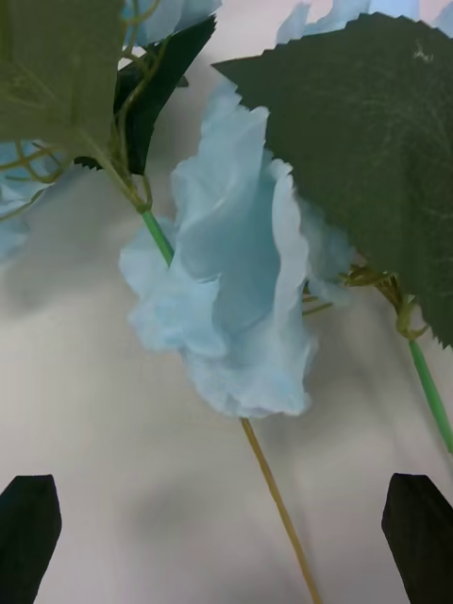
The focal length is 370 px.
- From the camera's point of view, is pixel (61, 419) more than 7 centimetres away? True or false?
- true
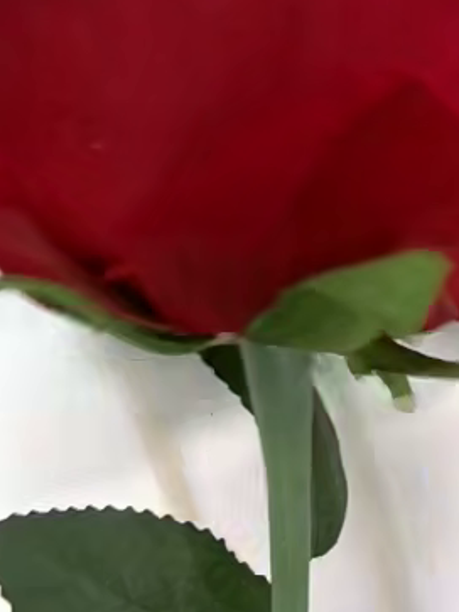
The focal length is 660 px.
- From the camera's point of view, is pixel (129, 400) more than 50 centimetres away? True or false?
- false
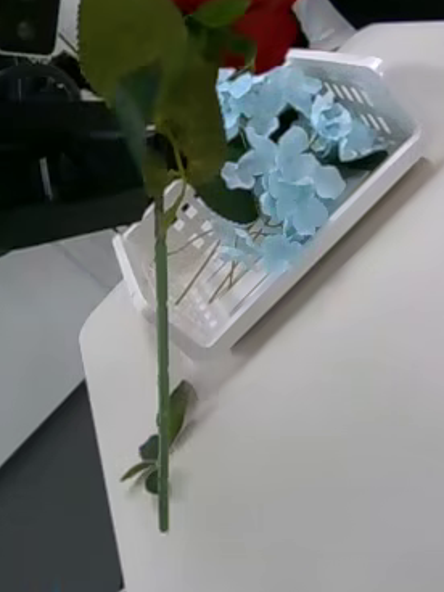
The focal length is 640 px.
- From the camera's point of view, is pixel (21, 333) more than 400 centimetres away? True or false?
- false
